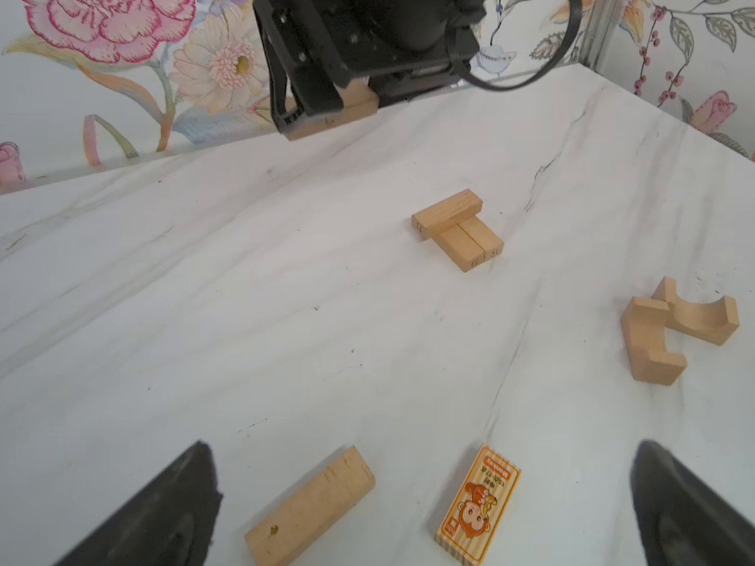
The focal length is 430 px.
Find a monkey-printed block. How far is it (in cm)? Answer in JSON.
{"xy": [466, 529], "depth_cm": 25.1}
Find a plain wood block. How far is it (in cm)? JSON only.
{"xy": [303, 518], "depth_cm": 25.1}
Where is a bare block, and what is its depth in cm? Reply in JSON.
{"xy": [706, 322], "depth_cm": 37.4}
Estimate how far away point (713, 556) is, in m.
0.070
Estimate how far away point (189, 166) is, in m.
0.499
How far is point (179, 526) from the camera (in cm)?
8.2
